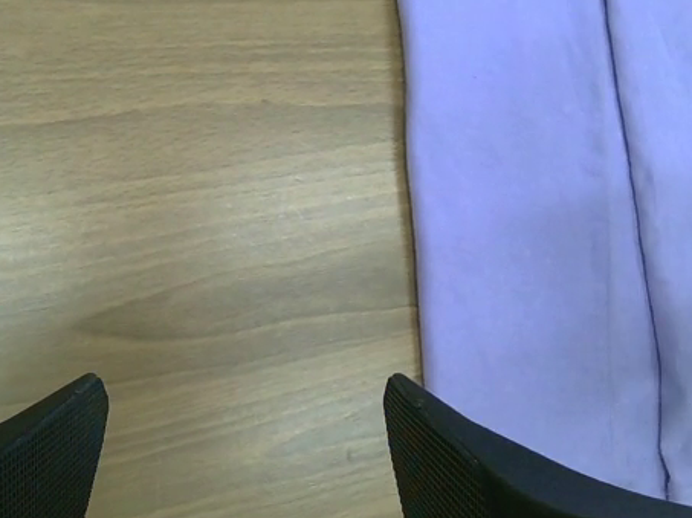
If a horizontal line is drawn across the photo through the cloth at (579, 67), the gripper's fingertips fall below it.
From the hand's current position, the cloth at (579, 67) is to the right.
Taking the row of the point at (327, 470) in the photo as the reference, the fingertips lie above it.
